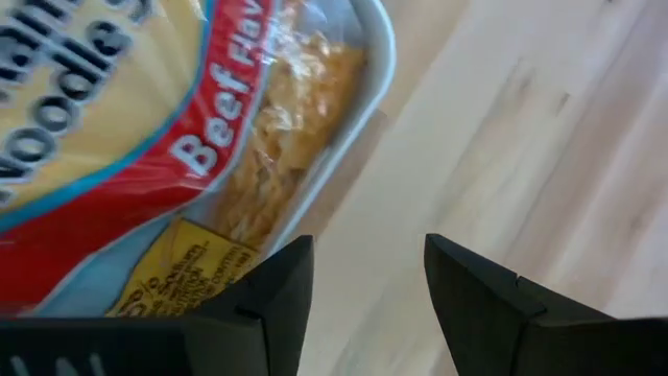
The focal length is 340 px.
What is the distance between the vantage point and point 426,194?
189 mm

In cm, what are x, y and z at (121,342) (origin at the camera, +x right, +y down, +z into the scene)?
(-2.3, 1.6, 3.6)

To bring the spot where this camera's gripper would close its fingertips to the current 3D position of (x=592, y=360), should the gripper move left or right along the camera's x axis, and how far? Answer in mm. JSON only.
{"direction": "right", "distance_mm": 24}

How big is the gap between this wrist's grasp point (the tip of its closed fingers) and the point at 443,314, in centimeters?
3.0

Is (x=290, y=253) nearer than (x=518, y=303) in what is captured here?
No

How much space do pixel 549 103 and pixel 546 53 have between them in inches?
1.21

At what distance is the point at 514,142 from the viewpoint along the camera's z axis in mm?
199

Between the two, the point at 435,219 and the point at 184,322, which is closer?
the point at 184,322

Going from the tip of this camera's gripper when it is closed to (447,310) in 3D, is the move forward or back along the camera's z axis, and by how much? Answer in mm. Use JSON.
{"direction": "back", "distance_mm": 21}

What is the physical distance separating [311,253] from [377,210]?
0.285 ft

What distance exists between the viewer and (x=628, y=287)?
0.211 m

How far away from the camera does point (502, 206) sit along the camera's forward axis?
19.7 cm

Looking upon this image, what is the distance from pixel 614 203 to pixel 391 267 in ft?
0.494

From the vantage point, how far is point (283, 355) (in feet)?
0.238

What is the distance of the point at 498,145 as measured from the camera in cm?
19.7

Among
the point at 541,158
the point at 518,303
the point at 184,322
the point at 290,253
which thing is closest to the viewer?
the point at 184,322

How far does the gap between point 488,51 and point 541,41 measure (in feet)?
0.120

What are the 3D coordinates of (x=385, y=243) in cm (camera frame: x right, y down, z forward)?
(2.6, 2.9, 18.5)

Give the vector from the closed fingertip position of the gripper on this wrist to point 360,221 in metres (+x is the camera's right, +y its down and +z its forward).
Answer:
(0.003, -0.003, 0.073)

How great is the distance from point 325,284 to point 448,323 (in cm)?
9.8

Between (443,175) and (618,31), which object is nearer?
(443,175)

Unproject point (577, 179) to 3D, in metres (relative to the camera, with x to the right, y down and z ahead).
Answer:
(0.148, -0.007, 0.206)

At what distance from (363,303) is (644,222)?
189 millimetres

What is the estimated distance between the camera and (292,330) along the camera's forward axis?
80 mm

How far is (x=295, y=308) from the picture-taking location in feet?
0.271

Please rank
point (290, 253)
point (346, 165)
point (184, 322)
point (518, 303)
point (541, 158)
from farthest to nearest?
point (541, 158) > point (346, 165) > point (290, 253) > point (518, 303) > point (184, 322)

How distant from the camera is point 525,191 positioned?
200mm
